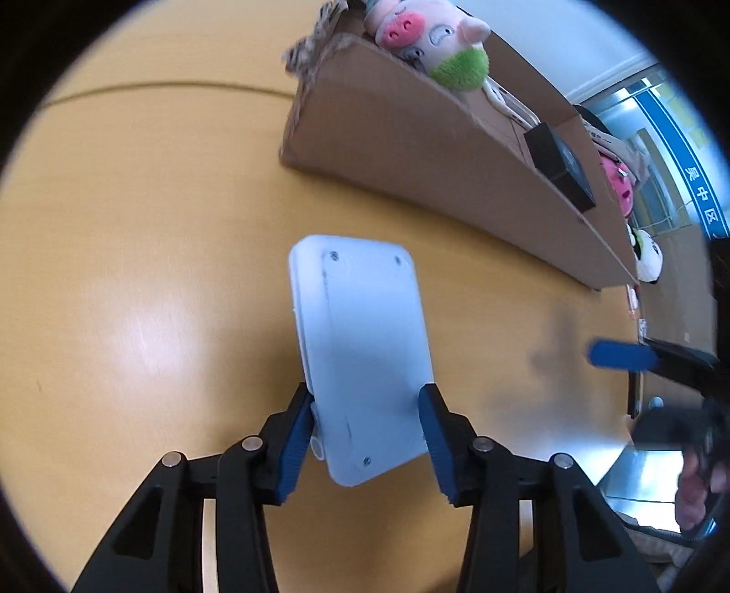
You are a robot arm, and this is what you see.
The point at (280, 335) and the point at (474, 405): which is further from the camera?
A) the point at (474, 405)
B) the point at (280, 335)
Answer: A
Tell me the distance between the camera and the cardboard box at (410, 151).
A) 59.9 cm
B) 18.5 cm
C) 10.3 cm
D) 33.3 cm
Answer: C
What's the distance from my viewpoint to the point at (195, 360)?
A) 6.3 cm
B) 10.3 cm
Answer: B
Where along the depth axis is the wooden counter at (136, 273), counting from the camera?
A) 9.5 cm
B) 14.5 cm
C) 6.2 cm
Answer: A
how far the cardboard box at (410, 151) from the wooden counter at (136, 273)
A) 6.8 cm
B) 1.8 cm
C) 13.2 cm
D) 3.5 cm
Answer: C
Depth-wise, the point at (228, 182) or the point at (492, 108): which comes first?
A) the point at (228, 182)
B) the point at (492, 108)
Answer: A
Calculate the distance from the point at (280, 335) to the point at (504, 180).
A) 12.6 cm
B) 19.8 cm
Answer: A
